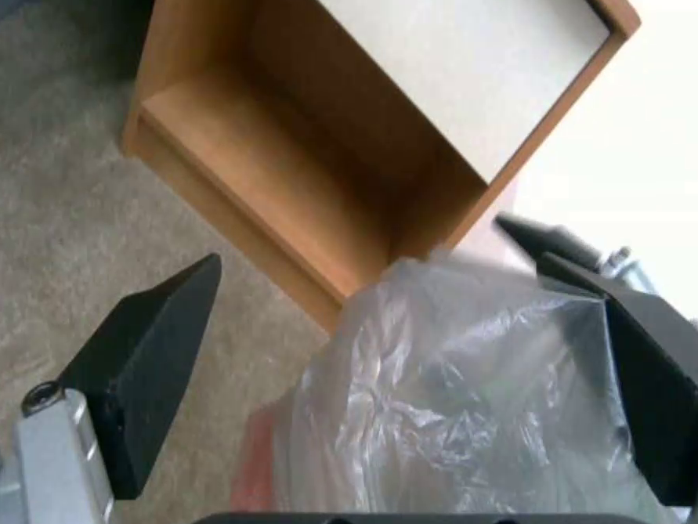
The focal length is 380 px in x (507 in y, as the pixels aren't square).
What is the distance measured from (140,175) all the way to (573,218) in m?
0.742

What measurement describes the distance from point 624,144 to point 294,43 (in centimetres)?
59.7

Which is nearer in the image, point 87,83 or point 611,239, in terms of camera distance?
point 87,83

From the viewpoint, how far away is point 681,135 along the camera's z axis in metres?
0.638

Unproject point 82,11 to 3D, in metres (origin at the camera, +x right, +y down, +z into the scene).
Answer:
(-0.415, -0.293, 0.580)

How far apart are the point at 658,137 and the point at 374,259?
51.0 cm

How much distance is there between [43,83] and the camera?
47.8 centimetres

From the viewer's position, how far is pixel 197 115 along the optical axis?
52.6cm

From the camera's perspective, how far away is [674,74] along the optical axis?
60.7 centimetres

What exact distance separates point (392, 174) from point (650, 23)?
439mm

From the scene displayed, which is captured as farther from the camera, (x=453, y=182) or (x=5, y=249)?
(x=453, y=182)

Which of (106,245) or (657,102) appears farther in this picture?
(657,102)

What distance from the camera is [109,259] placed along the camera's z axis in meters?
0.420

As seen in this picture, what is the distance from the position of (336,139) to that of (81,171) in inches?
16.61

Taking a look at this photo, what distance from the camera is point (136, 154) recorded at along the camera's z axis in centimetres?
50.6

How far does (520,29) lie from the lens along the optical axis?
13.47 inches

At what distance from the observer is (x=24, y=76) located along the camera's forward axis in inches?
18.36

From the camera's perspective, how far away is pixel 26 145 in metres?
0.425

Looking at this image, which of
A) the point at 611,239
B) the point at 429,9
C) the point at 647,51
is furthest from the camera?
the point at 611,239

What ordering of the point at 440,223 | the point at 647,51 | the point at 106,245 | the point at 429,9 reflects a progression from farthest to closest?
the point at 647,51 > the point at 440,223 > the point at 106,245 > the point at 429,9

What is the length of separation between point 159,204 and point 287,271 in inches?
7.02

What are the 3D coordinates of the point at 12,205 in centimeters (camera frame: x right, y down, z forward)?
(-34.8, -4.4, 38.5)

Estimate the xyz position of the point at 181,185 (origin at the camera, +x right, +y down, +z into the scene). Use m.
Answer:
(-0.226, -0.078, 0.511)
